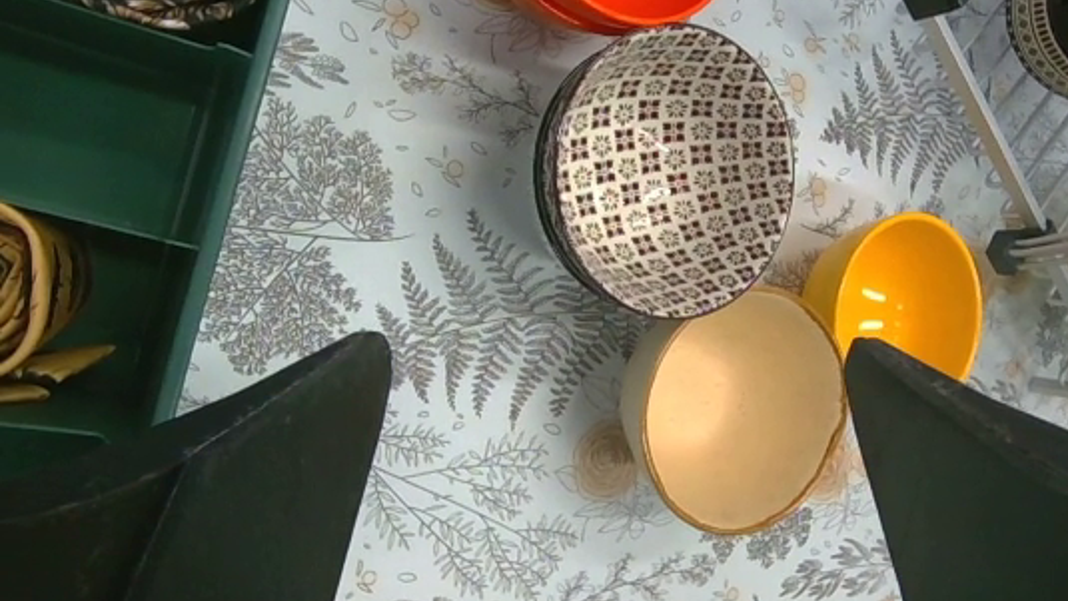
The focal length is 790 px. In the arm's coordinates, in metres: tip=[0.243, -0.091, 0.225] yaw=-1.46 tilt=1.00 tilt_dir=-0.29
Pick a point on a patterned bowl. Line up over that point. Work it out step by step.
Patterned bowl: at (667, 150)
Spot straight below the gripper: (362, 302)
Error right in the picture ≈ 0.128 m
Error up in the picture ≈ 0.069 m
Picture right, in the arm's axes = (cos(yaw), sin(yaw)) = (cos(-1.46), sin(-1.46)) = (0.111, -0.994)
Picture up, in the arm's axes = (-sin(yaw), cos(yaw)) = (0.994, 0.111)
Move = error right · picture right + error up · picture up = 0.128 · (0.111, -0.994) + 0.069 · (0.994, 0.111) = (0.083, -0.120) m
Goal = tip + move = (0.243, -0.091) + (0.083, -0.120) = (0.326, -0.211) m
Distance to move = √(0.083² + (-0.120)²) = 0.146 m
Lined up before moving (within 0.02 m)? 0.146 ≥ 0.02, so no
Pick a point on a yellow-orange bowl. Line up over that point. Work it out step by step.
Yellow-orange bowl: at (899, 282)
Spot straight below the gripper: (362, 302)
Error right in the picture ≈ 0.285 m
Error up in the picture ≈ 0.008 m
Picture right, in the arm's axes = (cos(yaw), sin(yaw)) = (cos(-1.46), sin(-1.46)) = (0.111, -0.994)
Picture up, in the arm's axes = (-sin(yaw), cos(yaw)) = (0.994, 0.111)
Move = error right · picture right + error up · picture up = 0.285 · (0.111, -0.994) + 0.008 · (0.994, 0.111) = (0.040, -0.282) m
Goal = tip + move = (0.243, -0.091) + (0.040, -0.282) = (0.283, -0.373) m
Distance to move = √(0.040² + (-0.282)²) = 0.285 m
Lined up before moving (within 0.02 m)? 0.285 ≥ 0.02, so no
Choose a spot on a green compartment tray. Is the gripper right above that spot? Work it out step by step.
Green compartment tray: at (126, 120)
Spot straight below the gripper: (362, 302)
Error right in the picture ≈ -0.084 m
Error up in the picture ≈ 0.067 m
Picture right, in the arm's axes = (cos(yaw), sin(yaw)) = (cos(-1.46), sin(-1.46)) = (0.111, -0.994)
Picture up, in the arm's axes = (-sin(yaw), cos(yaw)) = (0.994, 0.111)
Move = error right · picture right + error up · picture up = -0.084 · (0.111, -0.994) + 0.067 · (0.994, 0.111) = (0.057, 0.091) m
Goal = tip + move = (0.243, -0.091) + (0.057, 0.091) = (0.300, 0.000) m
Distance to move = √(0.057² + 0.091²) = 0.107 m
Lined up (within 0.02 m)? 0.107 ≥ 0.02, so no
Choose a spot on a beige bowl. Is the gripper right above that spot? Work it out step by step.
Beige bowl: at (733, 396)
Spot straight below the gripper: (362, 302)
Error right in the picture ≈ 0.183 m
Error up in the picture ≈ -0.052 m
Picture right, in the arm's axes = (cos(yaw), sin(yaw)) = (cos(-1.46), sin(-1.46)) = (0.111, -0.994)
Picture up, in the arm's axes = (-sin(yaw), cos(yaw)) = (0.994, 0.111)
Move = error right · picture right + error up · picture up = 0.183 · (0.111, -0.994) + (-0.052) · (0.994, 0.111) = (-0.031, -0.188) m
Goal = tip + move = (0.243, -0.091) + (-0.031, -0.188) = (0.212, -0.279) m
Distance to move = √((-0.031)² + (-0.188)²) = 0.191 m
Lined up (within 0.02 m)? 0.191 ≥ 0.02, so no
